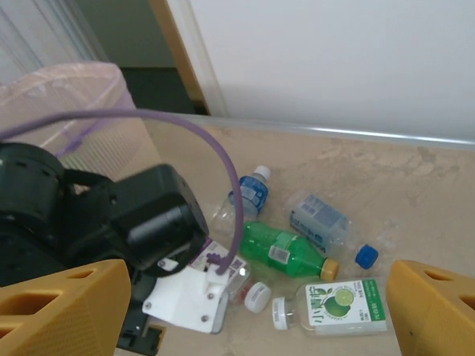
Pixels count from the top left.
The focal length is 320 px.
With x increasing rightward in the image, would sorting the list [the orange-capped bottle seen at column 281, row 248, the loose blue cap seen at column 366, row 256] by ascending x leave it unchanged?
yes
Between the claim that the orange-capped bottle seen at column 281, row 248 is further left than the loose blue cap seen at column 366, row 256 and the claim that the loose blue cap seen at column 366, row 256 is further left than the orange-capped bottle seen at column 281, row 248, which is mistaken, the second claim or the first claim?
the second claim
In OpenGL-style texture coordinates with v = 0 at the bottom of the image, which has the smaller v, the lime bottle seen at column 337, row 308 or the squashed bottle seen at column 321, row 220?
the lime bottle
